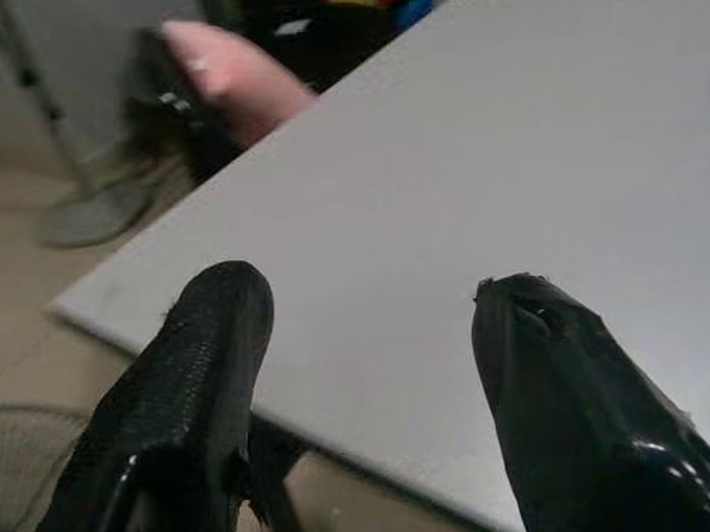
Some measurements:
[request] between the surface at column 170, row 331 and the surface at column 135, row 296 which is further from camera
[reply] the surface at column 135, row 296
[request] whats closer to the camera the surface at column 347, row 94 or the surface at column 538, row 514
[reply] the surface at column 538, row 514
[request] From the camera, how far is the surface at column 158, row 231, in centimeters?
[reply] 39.8 centimetres
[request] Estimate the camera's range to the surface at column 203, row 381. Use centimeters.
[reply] 6.5 centimetres
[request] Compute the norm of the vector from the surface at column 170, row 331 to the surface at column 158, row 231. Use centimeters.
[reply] 34.4 centimetres
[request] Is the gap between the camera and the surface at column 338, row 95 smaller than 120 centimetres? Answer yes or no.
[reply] yes
